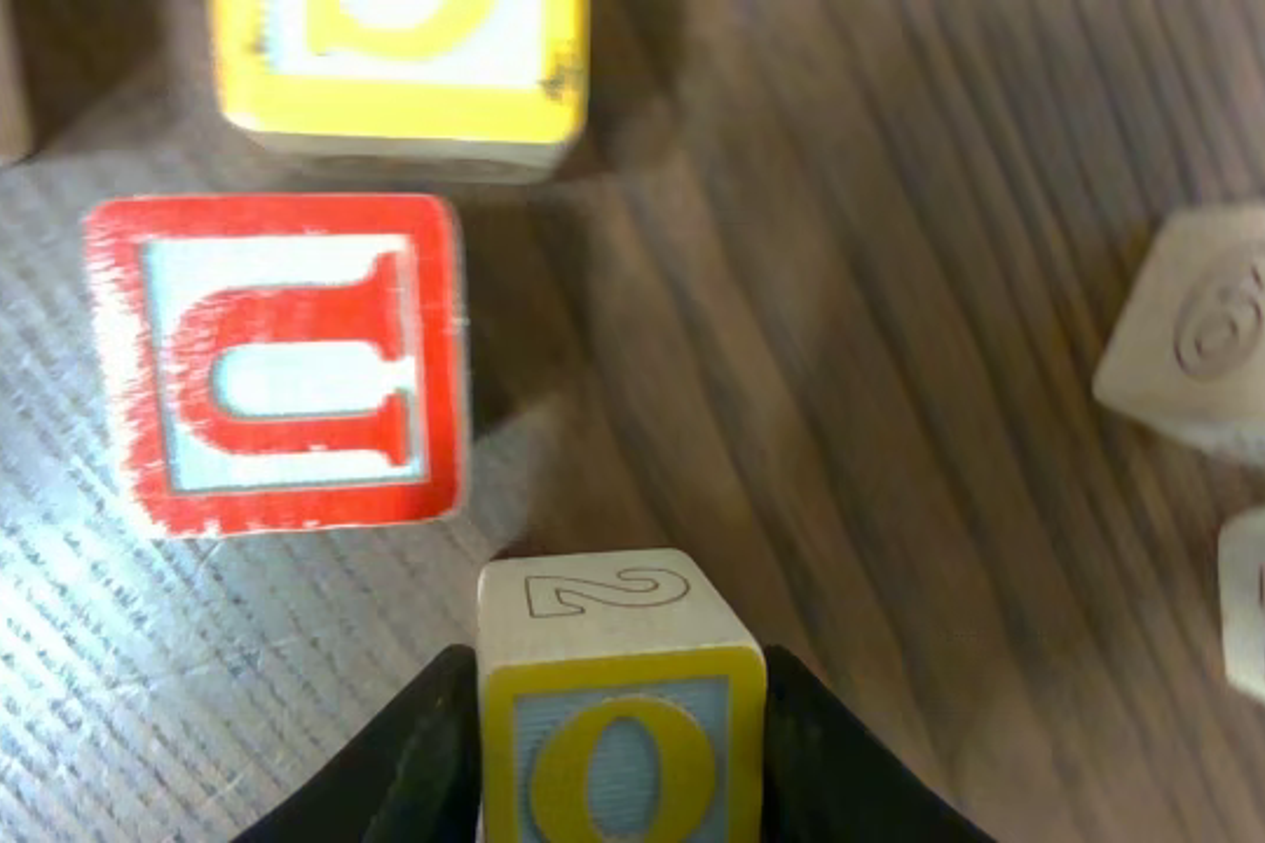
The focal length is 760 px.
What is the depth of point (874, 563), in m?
0.11
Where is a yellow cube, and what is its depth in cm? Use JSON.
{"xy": [427, 85], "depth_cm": 6.5}
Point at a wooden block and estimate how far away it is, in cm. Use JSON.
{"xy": [619, 659], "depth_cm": 7.6}
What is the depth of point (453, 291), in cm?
6.9
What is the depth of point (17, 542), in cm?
9.4
